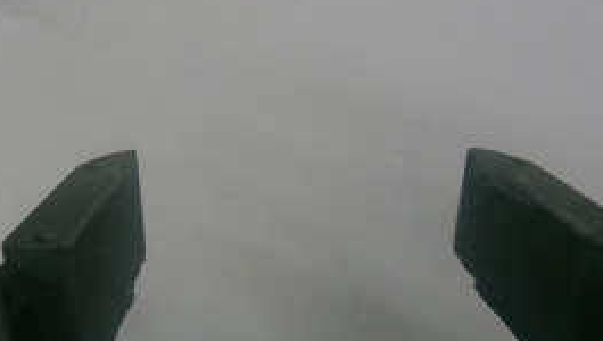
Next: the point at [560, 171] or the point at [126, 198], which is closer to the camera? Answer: the point at [126, 198]
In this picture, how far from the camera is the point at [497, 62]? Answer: 7.0 inches
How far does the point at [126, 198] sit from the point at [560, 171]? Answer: 5.1 inches
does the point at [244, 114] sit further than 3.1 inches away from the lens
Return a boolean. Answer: true
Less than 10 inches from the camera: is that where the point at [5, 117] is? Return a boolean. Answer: true
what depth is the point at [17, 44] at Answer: 6.7 inches
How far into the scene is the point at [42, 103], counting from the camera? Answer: 6.2 inches
